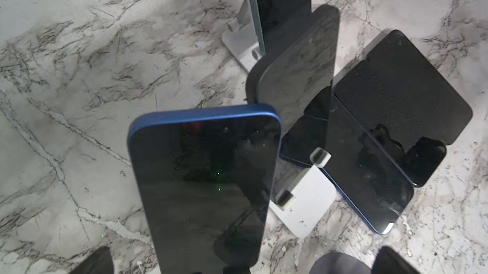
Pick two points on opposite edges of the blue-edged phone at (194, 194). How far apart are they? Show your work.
True size: about 7.0 cm
Endpoints: (144, 207), (274, 174)
Size in the image = sqrt((274 - 144)^2 + (207 - 174)^2) = 134 px
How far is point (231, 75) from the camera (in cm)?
31.4
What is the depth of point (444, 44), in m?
0.385
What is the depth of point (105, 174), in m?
0.261
